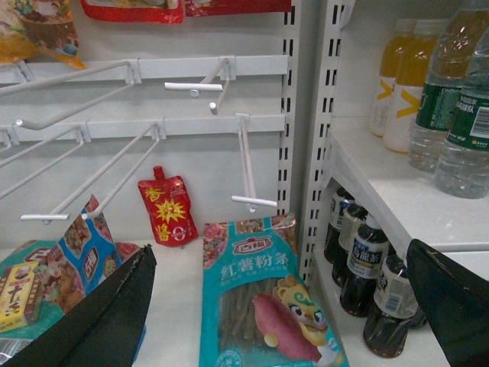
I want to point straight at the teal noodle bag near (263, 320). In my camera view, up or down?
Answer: down
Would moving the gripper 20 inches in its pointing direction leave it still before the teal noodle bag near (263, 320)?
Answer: No.
